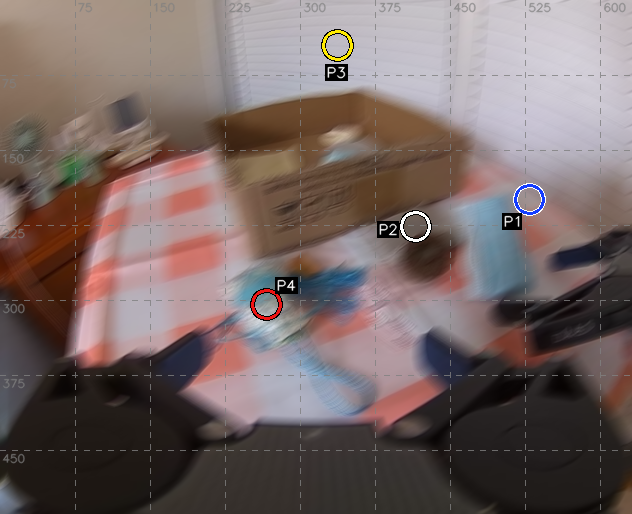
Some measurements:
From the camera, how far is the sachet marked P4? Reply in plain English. I'd say 23.1 cm.
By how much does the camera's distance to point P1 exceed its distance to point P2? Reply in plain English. 5.1 cm.
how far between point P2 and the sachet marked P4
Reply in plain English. 16.0 cm or so.
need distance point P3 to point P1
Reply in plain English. roughly 54.4 cm
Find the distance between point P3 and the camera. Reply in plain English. Its depth is about 62.7 cm.
